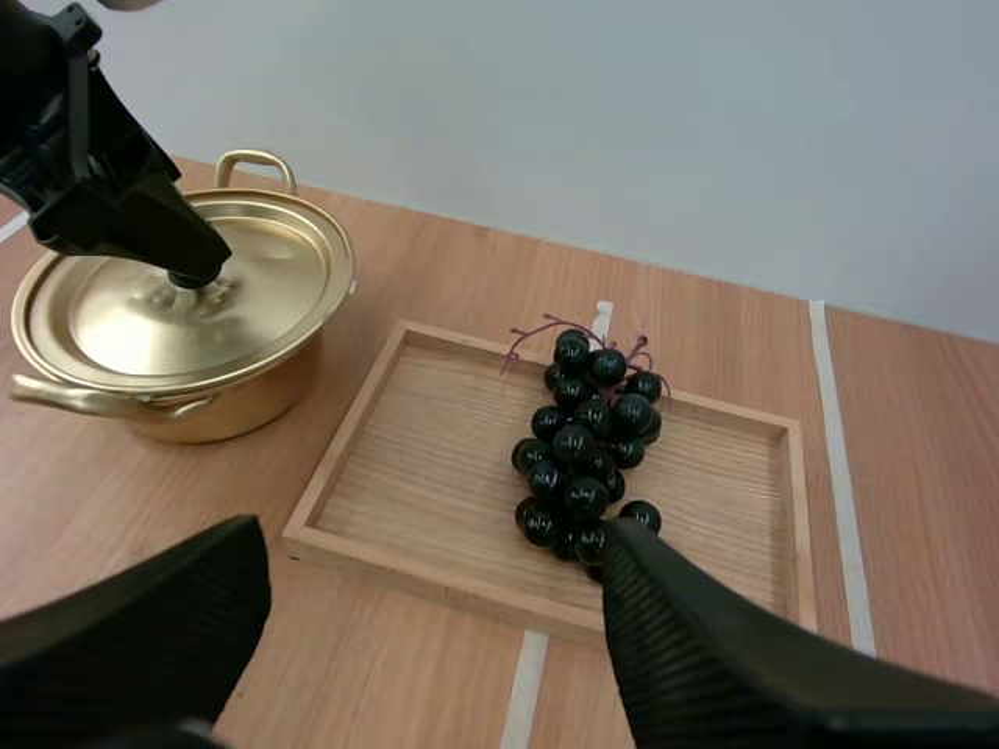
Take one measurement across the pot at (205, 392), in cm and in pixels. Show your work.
Real span ≈ 17.4 cm
Edge pixels: (39, 403), (345, 234)
Span in pixels = √((345 - 39)² + (403 - 234)²) = 350 px
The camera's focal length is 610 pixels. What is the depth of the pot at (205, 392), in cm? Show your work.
Distance = focal length × real span / span in pixels = 610 × 17.4 / 350 = 30.3 cm
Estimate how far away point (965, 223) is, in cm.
40.2
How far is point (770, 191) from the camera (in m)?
0.42
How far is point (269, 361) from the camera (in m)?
0.29
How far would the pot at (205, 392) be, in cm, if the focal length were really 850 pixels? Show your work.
Distance = focal length × real span / span in pixels = 850 × 17.4 / 350 = 42.3 cm
